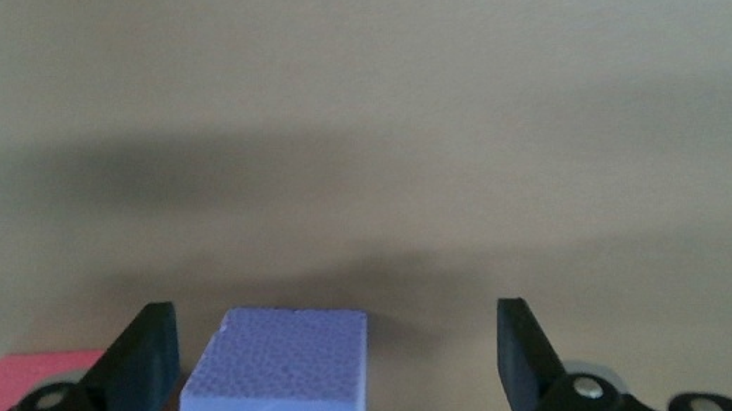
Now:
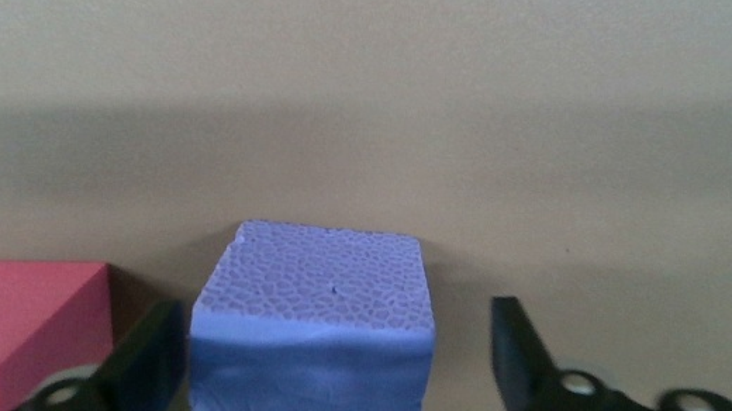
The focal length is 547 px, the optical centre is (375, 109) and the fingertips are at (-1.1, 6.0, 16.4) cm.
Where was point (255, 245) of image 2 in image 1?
[234, 332]
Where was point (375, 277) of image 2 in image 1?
[320, 354]
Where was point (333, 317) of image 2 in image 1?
[281, 393]
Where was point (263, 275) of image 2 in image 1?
[236, 359]
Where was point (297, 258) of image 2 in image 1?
[264, 341]
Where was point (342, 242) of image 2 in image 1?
[303, 322]
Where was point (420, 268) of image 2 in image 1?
[359, 341]
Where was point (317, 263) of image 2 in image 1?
[279, 345]
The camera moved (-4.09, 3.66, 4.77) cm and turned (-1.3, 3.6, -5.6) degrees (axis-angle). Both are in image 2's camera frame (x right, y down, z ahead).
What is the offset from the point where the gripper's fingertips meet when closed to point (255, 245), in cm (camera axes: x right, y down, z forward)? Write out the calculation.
Same point in image 1: (234, 332)
Lens distortion: small
Without the rotation = (234, 332) rotated by (1.3, -3.6, 5.6) degrees = (177, 305)
Shift in x = 177 - 255 = -78 px
Pixels from centre = 177 - 375 = -198 px
Depth = (focal length · move right - pixels from centre · move ahead) / shift = (547 · (-4.09) - (-198) · 4.77) / (-78) = (-2237.23 - (-944.46)) / (-78) = -1292.77 / (-78) = 16.6 cm
Right of the camera = (x - centre x) · depth / focal length = (255 - 375) · 16.6 / 547 = -3.6 cm
Down from the camera = (y - centre y) · depth / focal length = (245 - 109) · 16.6 / 547 = 4.1 cm
Offset = (right, down, depth) - fingertips = (-3.6, 4.1, 16.6) - (-1.1, 6.0, 16.4) = (-2.5, -1.9, 0.2) cm
Is that point where the fingertips would close? maybe
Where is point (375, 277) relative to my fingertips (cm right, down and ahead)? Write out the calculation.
Same point in image 1: (320, 354)
Lens distortion: small
Without the rotation = (320, 354) rotated by (1.3, -3.6, 5.6) degrees = (263, 333)
Shift in x = 263 - 375 = -112 px
Pixels from centre = 263 - 375 = -112 px
Depth = (focal length · move right - pixels from centre · move ahead) / shift = (547 · (-4.09) - (-112) · 4.77) / (-112) = (-2237.23 - (-534.24)) / (-112) = -1702.99 / (-112) = 15.2 cm
Right of the camera = (x - centre x) · depth / focal length = (375 - 375) · 15.2 / 547 = 0.0 cm
Down from the camera = (y - centre y) · depth / focal length = (277 - 109) · 15.2 / 547 = 4.7 cm
Offset = (right, down, depth) - fingertips = (0.0, 4.7, 15.2) - (-1.1, 6.0, 16.4) = (1.1, -1.3, -1.2) cm
Is that point where the fingertips would close? maybe
